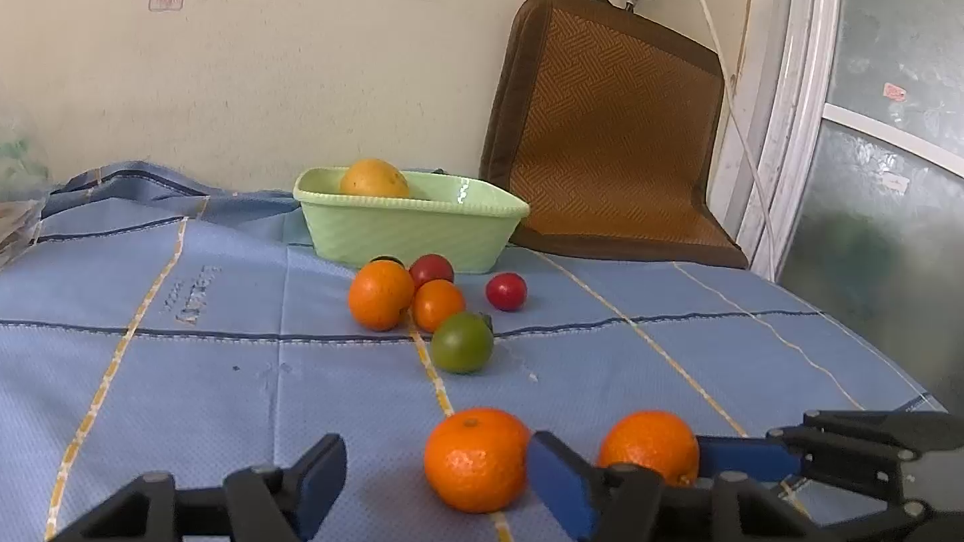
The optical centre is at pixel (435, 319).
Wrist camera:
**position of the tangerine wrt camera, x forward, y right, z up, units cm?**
(16.1, 1.1, -4.3)

